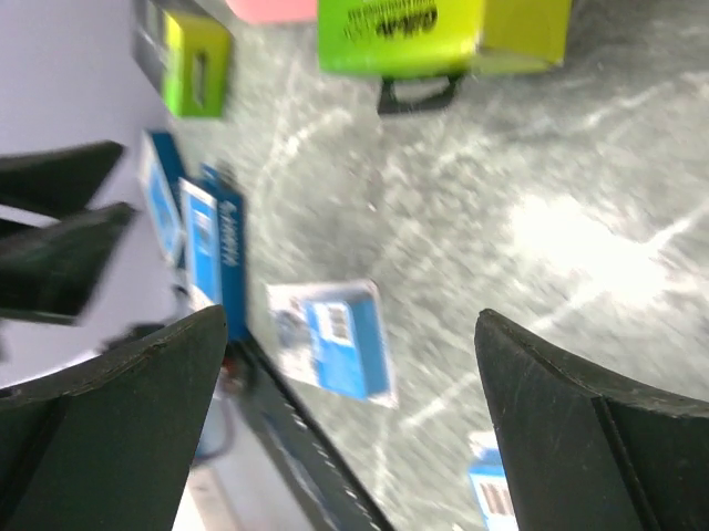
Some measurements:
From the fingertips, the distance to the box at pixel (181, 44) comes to 421 millimetres.
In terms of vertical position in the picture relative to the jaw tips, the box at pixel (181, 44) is further up.
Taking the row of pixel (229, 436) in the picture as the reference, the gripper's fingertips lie above it.
